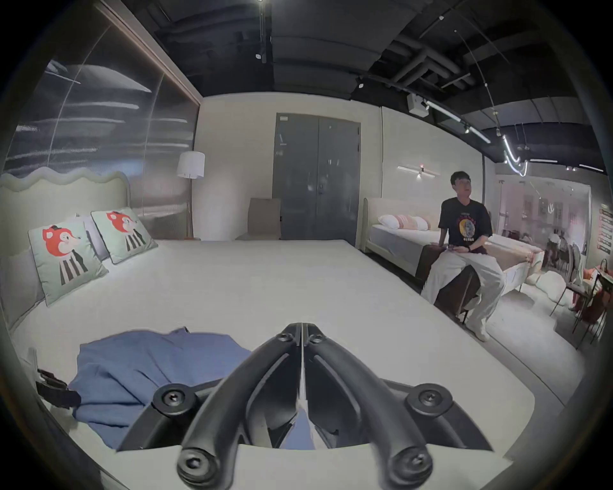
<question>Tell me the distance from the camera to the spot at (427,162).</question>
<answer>2.92 m</answer>
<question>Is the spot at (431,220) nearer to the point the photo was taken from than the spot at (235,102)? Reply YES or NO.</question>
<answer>NO</answer>
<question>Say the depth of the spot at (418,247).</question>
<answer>1.67 m</answer>
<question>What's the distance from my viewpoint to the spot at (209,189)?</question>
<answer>2.57 m</answer>
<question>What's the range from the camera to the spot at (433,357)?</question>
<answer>0.29 m</answer>
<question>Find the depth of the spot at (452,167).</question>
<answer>3.01 m</answer>
